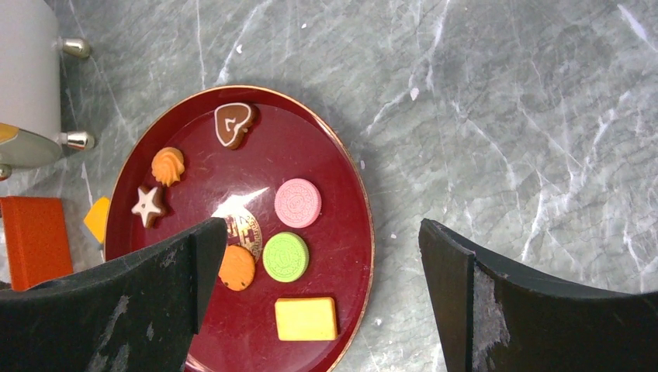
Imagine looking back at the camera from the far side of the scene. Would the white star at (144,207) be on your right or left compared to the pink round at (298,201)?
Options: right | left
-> right
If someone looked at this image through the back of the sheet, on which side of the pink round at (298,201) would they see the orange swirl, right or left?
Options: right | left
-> right
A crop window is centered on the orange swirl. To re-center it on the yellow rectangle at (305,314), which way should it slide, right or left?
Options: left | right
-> right
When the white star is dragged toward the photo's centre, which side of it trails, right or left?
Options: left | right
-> left
